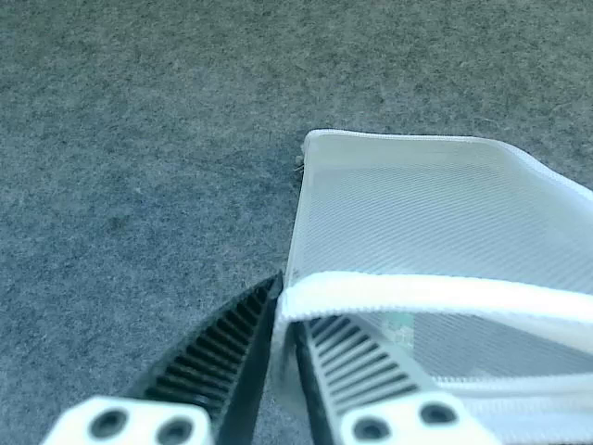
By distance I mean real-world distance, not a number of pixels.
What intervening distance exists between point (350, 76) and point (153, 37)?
0.540 feet

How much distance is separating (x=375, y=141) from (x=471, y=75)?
3.83 inches

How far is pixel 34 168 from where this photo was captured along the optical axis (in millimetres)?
310

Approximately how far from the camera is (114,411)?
0.07 meters

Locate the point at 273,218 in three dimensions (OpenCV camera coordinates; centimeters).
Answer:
(-1.5, -0.3, 27.6)

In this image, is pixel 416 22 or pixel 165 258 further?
pixel 416 22

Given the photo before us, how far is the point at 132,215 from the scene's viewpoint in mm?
289

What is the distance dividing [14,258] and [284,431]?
215mm

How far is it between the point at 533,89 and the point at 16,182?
0.37m

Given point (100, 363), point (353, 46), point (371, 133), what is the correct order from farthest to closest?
point (353, 46) > point (371, 133) > point (100, 363)

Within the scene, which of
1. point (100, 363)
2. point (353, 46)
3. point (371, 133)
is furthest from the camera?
point (353, 46)

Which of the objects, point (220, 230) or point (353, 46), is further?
point (353, 46)

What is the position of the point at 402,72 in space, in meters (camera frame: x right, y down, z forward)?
(0.077, -0.109, 0.304)

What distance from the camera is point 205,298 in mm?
263

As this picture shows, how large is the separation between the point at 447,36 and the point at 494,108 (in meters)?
0.07

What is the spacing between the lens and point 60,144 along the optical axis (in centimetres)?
31.4

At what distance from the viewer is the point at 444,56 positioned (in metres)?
0.30

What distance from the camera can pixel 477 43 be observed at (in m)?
0.31

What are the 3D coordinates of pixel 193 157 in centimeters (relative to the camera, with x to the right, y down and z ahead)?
(-7.3, -4.7, 29.9)

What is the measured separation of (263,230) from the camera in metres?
0.27

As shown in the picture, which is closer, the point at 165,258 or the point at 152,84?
the point at 165,258

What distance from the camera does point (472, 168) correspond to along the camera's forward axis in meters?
0.26

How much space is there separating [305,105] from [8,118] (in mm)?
233
